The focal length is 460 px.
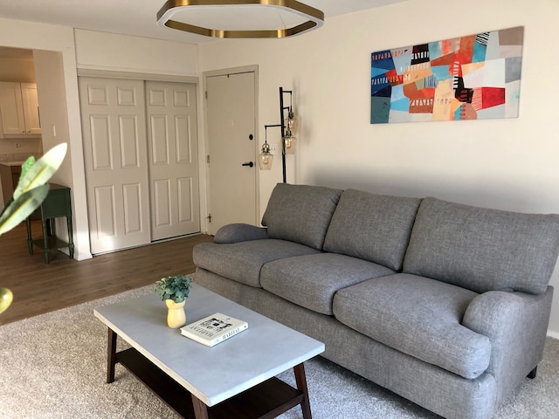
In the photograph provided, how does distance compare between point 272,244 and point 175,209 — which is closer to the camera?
point 272,244

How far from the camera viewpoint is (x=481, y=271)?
2.37 meters

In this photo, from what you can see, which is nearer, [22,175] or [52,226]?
[22,175]

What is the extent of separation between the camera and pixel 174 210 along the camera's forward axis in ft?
18.3

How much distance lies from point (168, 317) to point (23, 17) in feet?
11.1

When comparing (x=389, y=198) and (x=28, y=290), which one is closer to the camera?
(x=389, y=198)

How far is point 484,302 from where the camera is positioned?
2.02 metres

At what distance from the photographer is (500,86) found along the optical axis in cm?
302

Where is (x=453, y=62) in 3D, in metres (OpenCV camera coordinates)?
(1.22, -1.03, 3.24)

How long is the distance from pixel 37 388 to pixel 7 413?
0.21 metres

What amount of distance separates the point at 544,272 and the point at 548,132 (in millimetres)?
1088

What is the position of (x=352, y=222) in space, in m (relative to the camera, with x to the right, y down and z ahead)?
(0.49, 0.08, 3.08)

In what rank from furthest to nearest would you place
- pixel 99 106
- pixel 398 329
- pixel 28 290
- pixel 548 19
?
pixel 99 106 > pixel 28 290 > pixel 548 19 > pixel 398 329

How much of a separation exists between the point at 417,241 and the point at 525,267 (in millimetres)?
608

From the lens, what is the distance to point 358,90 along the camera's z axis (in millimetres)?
3865

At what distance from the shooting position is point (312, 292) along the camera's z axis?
8.34ft

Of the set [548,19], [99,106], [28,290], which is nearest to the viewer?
[548,19]

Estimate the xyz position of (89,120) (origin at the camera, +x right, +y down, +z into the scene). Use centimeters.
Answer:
(-194, -91, 472)

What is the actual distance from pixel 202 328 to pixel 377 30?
9.11ft

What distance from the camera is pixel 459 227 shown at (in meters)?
2.53

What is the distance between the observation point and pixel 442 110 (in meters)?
3.34

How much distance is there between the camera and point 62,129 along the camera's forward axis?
4.68 metres

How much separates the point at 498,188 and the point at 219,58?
3.38 metres
